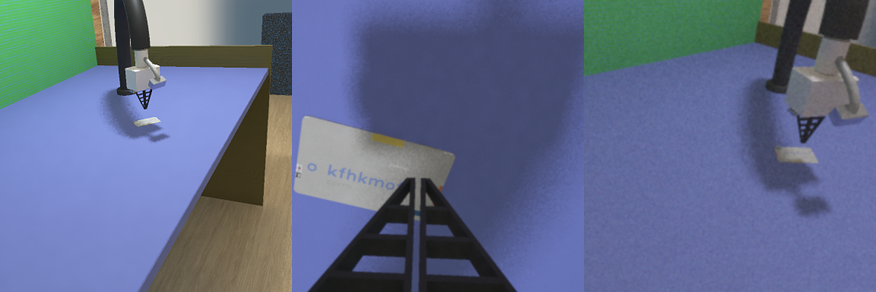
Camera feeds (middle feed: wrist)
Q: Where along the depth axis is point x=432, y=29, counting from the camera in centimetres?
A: 13.8
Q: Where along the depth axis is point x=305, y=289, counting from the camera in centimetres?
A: 22.8
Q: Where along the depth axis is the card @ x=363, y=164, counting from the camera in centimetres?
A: 17.2
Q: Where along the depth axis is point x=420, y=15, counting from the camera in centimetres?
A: 13.5
